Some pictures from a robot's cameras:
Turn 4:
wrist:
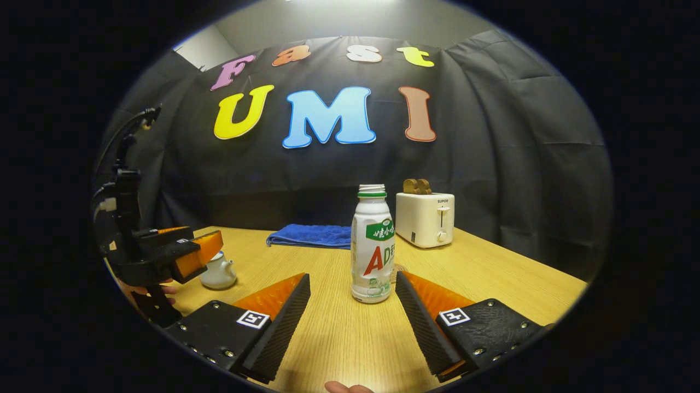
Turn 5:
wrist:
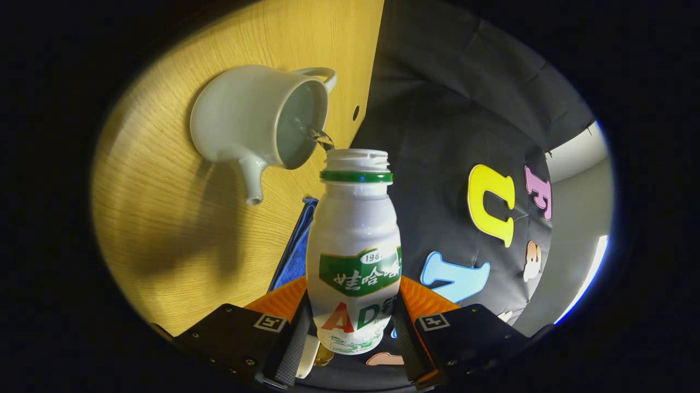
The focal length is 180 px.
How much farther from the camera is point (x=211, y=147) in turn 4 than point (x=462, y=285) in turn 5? 0.176 m.
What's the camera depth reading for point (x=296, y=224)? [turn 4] Approximately 0.646 m.
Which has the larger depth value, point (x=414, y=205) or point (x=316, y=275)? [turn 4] Point (x=414, y=205).
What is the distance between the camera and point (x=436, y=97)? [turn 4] Approximately 0.605 m.
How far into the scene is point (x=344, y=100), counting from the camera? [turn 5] Approximately 0.361 m.
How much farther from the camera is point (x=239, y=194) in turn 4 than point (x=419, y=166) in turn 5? 0.100 m.
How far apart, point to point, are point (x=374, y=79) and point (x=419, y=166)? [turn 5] Approximately 0.415 m.
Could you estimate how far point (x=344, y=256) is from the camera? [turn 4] Approximately 0.410 m.
